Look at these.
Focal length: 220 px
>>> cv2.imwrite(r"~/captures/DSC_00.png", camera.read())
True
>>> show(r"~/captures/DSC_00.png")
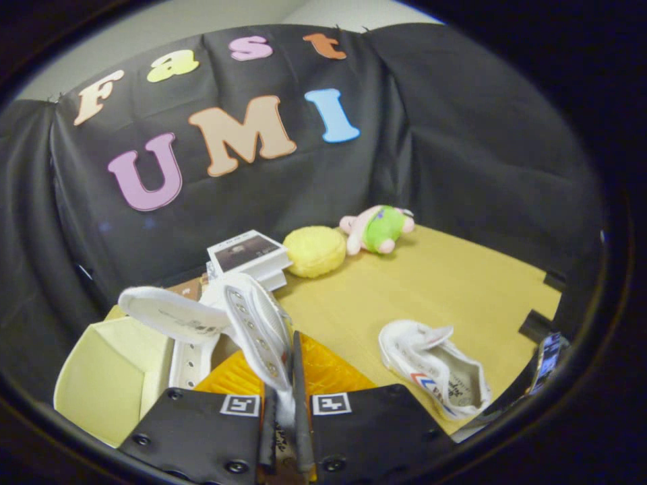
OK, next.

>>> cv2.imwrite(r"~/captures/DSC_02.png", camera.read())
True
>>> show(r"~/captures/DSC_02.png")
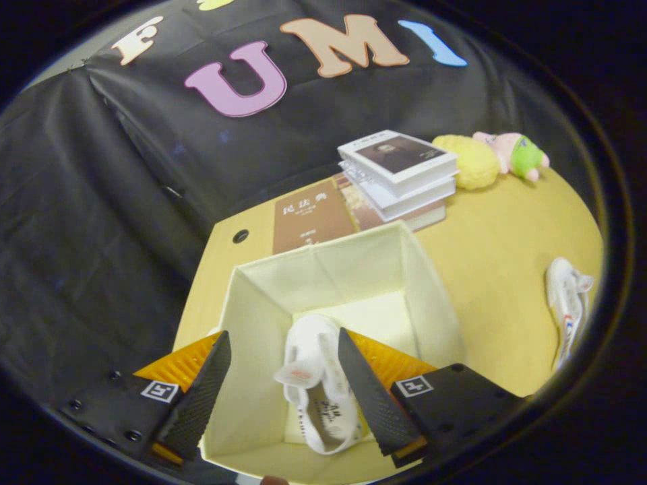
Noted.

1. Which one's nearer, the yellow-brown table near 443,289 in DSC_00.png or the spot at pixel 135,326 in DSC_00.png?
The spot at pixel 135,326 in DSC_00.png
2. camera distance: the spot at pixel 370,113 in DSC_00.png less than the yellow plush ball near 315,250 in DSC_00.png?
No
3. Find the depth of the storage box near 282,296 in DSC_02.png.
About 29.9 cm
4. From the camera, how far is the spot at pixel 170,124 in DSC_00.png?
About 58.7 cm
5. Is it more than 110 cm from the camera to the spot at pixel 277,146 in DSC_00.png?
No
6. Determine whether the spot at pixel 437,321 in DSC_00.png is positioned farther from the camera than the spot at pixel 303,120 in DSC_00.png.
No
